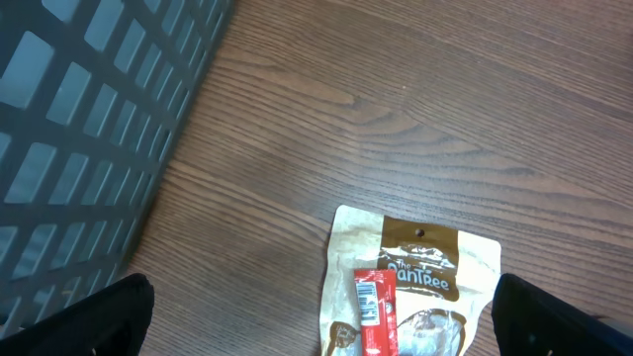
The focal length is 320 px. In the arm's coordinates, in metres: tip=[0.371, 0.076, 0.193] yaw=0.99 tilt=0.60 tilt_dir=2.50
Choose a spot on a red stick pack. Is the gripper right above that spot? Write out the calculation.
Red stick pack: at (374, 281)
Going straight down, the gripper lands at: (308, 248)
Gap right in the picture ≈ 0.053 m
Gap up in the picture ≈ -0.025 m
Picture right, in the arm's axes = (cos(yaw), sin(yaw)) = (cos(0.99), sin(0.99)) = (0.549, 0.836)
Picture up, in the arm's axes = (-sin(yaw), cos(yaw)) = (-0.836, 0.549)
Move = gap right × picture right + gap up × picture up = 0.053 × (0.549, 0.836) + (-0.025) × (-0.836, 0.549) = (0.050, 0.031) m
Goal = tip + move = (0.371, 0.076) + (0.050, 0.031) = (0.421, 0.107) m
Distance to move = √(0.050² + 0.031²) = 0.059 m
Lined up (within 0.02 m)? 0.059 ≥ 0.02, so no
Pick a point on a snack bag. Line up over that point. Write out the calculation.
Snack bag: at (445, 261)
Going straight down, the gripper lands at: (308, 248)
Gap right in the picture ≈ 0.119 m
Gap up in the picture ≈ -0.009 m
Picture right, in the arm's axes = (cos(yaw), sin(yaw)) = (cos(0.99), sin(0.99)) = (0.549, 0.836)
Picture up, in the arm's axes = (-sin(yaw), cos(yaw)) = (-0.836, 0.549)
Move = gap right × picture right + gap up × picture up = 0.119 × (0.549, 0.836) + (-0.009) × (-0.836, 0.549) = (0.073, 0.095) m
Goal = tip + move = (0.371, 0.076) + (0.073, 0.095) = (0.444, 0.171) m
Distance to move = √(0.073² + 0.095²) = 0.120 m
Lined up to begin with (within 0.02 m)? 0.120 ≥ 0.02, so no
